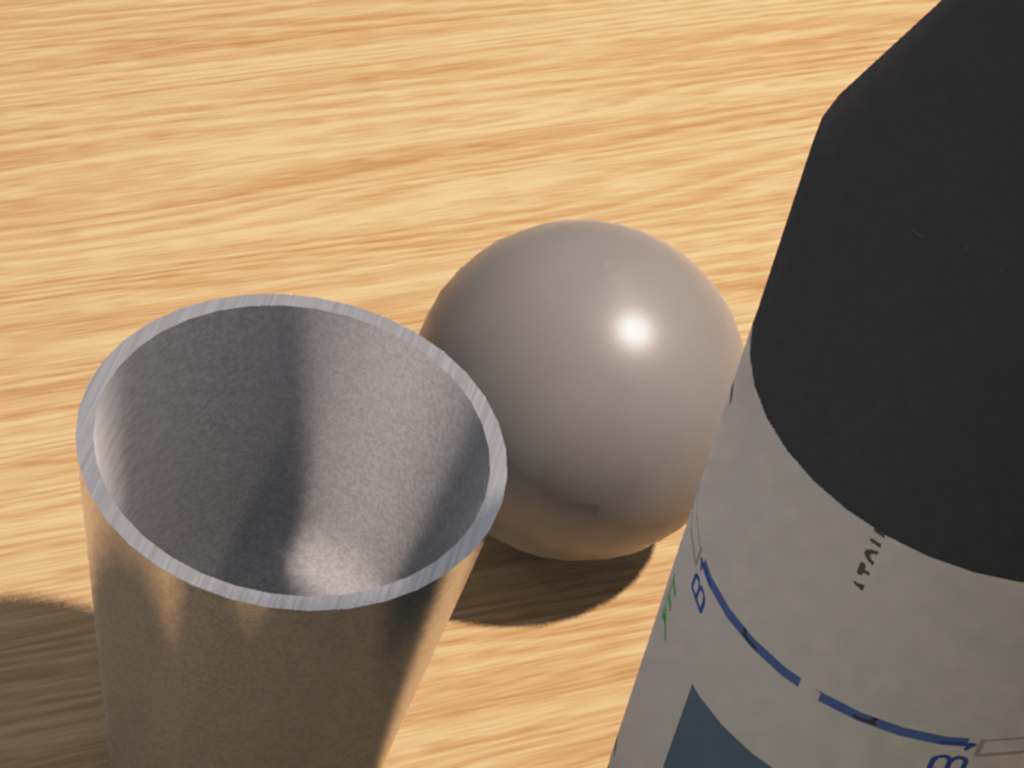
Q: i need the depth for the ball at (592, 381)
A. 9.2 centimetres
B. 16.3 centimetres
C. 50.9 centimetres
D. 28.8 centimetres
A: C
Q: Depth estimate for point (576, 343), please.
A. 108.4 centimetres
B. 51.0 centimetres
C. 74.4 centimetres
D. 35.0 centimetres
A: B
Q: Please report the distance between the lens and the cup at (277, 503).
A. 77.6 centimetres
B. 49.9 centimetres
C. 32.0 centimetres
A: B
